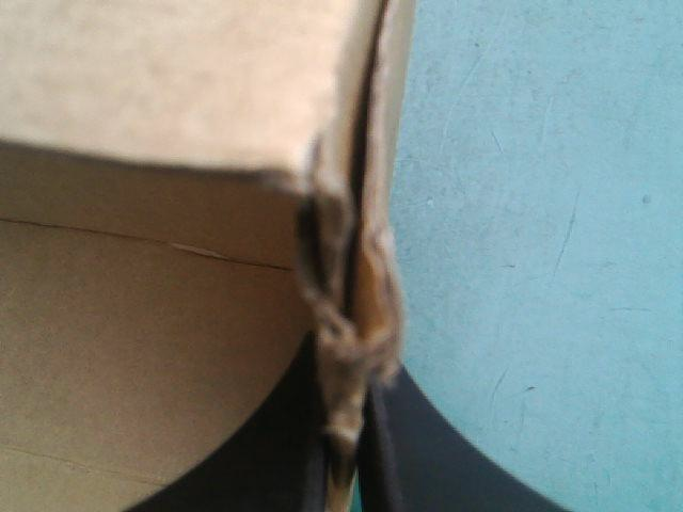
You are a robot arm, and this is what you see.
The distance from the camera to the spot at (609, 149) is 10.4 inches.
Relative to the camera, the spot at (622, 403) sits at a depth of 9.2 inches.
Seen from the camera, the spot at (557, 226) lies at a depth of 10.0 inches.
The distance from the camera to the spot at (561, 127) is 10.5 inches.
